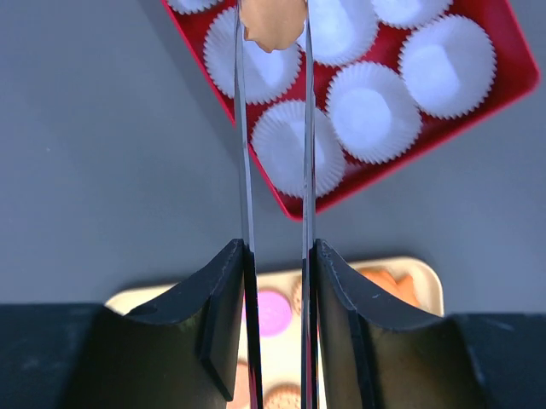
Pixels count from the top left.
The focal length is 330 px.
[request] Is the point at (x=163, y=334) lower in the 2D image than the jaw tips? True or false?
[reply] True.
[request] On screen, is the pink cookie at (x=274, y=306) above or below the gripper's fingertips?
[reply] In the photo, the pink cookie at (x=274, y=306) is below the gripper's fingertips.
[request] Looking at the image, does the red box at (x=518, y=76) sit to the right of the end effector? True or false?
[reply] True.
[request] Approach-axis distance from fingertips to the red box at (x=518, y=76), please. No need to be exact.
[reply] Approx. 14 cm.
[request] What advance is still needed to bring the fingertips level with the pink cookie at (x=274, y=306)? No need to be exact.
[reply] Still 4 cm.
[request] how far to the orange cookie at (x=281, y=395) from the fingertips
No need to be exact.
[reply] About 22 cm from the orange cookie at (x=281, y=395).
